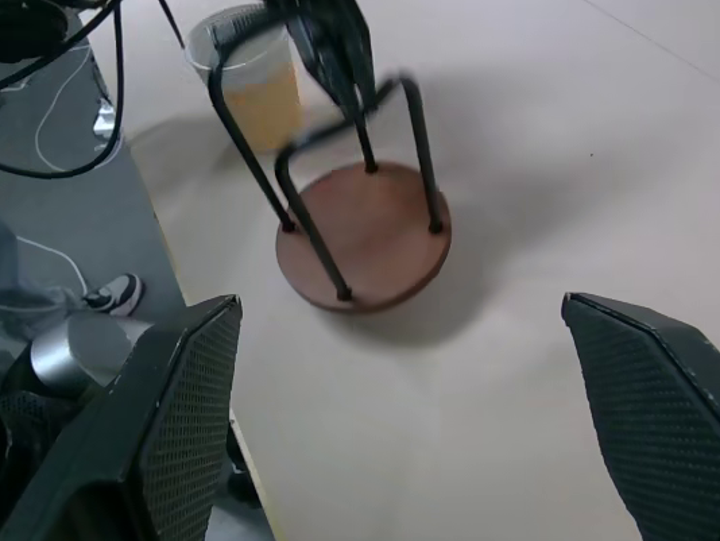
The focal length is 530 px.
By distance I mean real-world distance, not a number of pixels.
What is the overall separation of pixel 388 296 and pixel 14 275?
91.9 cm

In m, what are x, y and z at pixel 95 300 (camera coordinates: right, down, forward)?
(-0.614, 0.069, 1.213)

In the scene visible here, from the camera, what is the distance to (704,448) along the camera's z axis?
65 millimetres

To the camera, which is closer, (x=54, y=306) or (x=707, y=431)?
(x=707, y=431)

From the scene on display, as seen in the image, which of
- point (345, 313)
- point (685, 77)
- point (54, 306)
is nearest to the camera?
point (345, 313)

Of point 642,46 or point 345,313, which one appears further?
point 642,46

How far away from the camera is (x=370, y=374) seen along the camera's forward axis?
0.987ft

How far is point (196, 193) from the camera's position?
0.399m

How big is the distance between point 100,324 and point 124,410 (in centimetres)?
49.1

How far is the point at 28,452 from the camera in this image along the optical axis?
360 millimetres

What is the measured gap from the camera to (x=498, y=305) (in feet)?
1.015

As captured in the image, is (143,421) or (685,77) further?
(685,77)

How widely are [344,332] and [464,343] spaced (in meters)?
0.069

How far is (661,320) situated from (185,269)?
32.7 centimetres

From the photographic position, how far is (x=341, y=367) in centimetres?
30.5

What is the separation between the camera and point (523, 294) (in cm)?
31.1

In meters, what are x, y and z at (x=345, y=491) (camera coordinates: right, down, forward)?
(-0.007, 0.113, 0.273)

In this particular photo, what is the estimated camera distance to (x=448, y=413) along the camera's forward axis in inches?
11.17

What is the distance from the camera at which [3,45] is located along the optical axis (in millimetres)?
324

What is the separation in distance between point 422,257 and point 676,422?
0.233 meters

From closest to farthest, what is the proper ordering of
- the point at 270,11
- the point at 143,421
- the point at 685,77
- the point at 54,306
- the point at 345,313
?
the point at 143,421 → the point at 270,11 → the point at 345,313 → the point at 685,77 → the point at 54,306

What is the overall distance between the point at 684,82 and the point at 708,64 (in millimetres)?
27

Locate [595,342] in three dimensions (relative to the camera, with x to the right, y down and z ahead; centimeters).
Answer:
(4.1, 1.2, 9.3)
